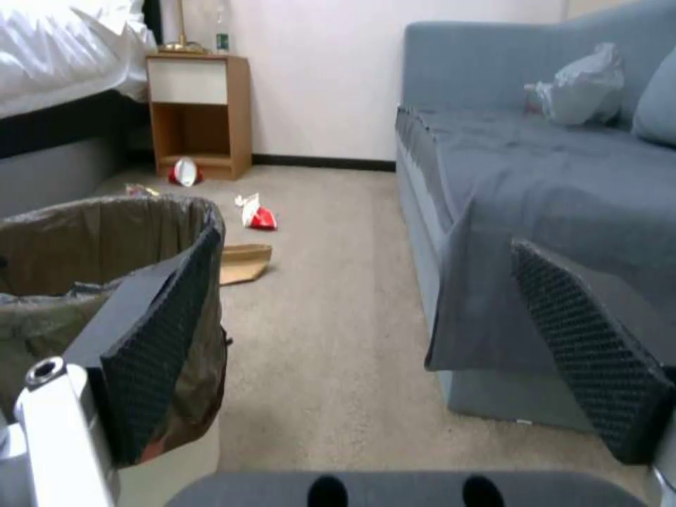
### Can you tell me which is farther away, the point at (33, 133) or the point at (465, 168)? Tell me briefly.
The point at (33, 133) lies farther out.

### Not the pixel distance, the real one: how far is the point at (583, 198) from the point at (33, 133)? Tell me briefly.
Looks like 143.3cm.

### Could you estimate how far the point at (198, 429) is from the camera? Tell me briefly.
It's 33.7cm away.

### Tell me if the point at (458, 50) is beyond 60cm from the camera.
yes

